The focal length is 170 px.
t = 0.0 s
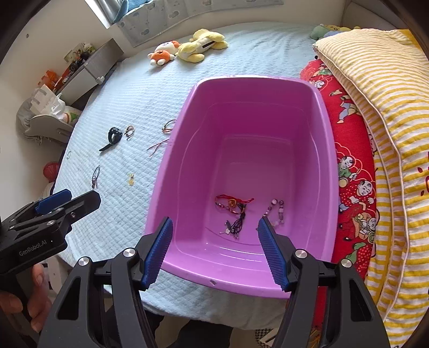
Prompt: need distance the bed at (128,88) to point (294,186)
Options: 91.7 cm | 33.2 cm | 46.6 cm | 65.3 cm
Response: 91.7 cm

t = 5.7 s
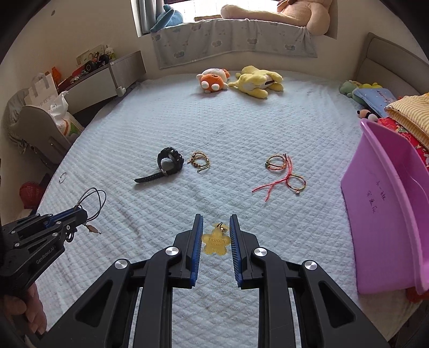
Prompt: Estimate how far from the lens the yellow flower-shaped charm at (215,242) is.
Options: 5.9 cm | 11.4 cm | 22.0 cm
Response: 11.4 cm

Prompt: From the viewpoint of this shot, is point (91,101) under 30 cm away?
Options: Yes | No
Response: No

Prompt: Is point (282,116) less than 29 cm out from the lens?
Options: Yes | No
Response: No

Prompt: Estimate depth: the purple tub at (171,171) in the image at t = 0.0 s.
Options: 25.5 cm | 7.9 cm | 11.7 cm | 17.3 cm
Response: 25.5 cm

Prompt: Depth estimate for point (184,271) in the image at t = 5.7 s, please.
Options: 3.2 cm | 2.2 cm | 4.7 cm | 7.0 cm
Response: 7.0 cm

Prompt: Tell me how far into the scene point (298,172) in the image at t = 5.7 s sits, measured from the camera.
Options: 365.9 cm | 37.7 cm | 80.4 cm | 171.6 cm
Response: 37.7 cm

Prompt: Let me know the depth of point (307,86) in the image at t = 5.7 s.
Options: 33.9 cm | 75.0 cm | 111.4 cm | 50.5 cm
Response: 75.0 cm

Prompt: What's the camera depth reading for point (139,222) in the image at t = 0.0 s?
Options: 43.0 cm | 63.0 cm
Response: 43.0 cm

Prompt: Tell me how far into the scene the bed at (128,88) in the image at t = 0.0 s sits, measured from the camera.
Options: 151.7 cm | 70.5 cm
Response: 70.5 cm

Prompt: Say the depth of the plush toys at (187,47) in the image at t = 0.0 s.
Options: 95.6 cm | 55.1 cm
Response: 55.1 cm

